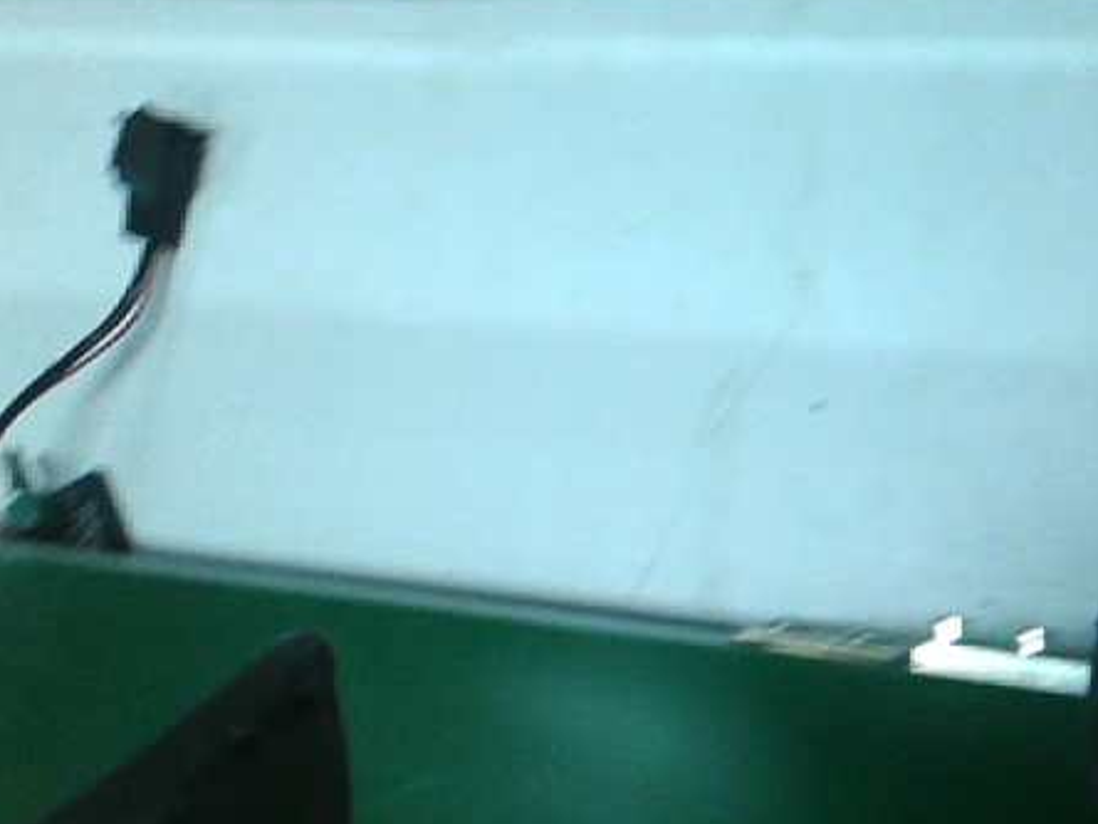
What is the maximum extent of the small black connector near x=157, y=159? roughly 34 mm
